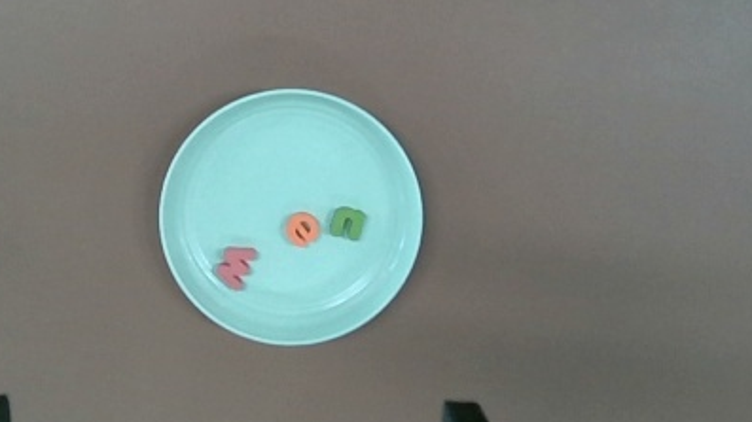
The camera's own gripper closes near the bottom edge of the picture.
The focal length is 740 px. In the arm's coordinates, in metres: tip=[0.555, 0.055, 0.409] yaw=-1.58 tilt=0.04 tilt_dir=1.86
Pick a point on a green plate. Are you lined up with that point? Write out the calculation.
Green plate: at (277, 158)
Going straight down, the gripper lands at: (281, 161)
Gap right in the image: about -0.002 m
Gap up in the image: about 0.002 m
Image right, in the arm's axes = (cos(yaw), sin(yaw)) = (cos(-1.58), sin(-1.58)) = (-0.009, -1.000)
Image up, in the arm's axes = (-sin(yaw), cos(yaw)) = (1.000, -0.009)
Move = gap right * image right + gap up * image up = -0.002 * (-0.009, -1.000) + 0.002 * (1.000, -0.009) = (0.002, 0.002) m
New position = tip + move = (0.555, 0.055) + (0.002, 0.002) = (0.557, 0.057) m
Length of the move = sqrt(0.002^2 + 0.002^2) = 0.003 m
Lined up (within 0.02 m)? 0.003 < 0.02, so yes
